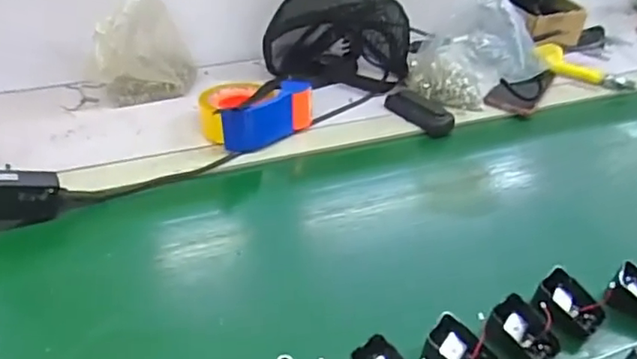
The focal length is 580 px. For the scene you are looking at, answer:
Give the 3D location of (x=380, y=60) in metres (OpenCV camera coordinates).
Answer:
(0.107, -0.209, 1.026)

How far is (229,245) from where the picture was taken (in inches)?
25.85

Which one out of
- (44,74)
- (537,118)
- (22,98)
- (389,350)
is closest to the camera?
(389,350)

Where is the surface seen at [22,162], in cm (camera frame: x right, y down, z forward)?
(-38.4, -2.2, 73.1)

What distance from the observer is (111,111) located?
0.858 meters

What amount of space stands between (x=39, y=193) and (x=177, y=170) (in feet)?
0.562

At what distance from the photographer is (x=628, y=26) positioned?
131.5cm

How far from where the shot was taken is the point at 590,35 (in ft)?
3.871

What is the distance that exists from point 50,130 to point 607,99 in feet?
3.090

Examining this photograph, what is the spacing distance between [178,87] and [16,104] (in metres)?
0.240

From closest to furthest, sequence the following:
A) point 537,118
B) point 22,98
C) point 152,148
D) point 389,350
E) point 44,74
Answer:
point 389,350 → point 152,148 → point 22,98 → point 537,118 → point 44,74

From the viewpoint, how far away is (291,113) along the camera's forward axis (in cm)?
80.7

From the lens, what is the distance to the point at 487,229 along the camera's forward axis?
2.345 feet

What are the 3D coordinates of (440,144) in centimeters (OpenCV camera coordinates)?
(18.5, -5.3, 88.7)

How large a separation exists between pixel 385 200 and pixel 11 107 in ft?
1.867

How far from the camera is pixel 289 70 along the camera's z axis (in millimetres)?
969

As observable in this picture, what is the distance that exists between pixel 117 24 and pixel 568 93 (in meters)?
0.753

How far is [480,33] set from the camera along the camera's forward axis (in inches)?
34.92

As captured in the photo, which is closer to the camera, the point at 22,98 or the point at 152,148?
the point at 152,148

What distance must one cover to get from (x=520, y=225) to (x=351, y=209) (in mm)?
212

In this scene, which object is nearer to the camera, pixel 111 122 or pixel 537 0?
pixel 111 122

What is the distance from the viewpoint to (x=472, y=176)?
844mm

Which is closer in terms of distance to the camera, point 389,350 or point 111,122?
point 389,350
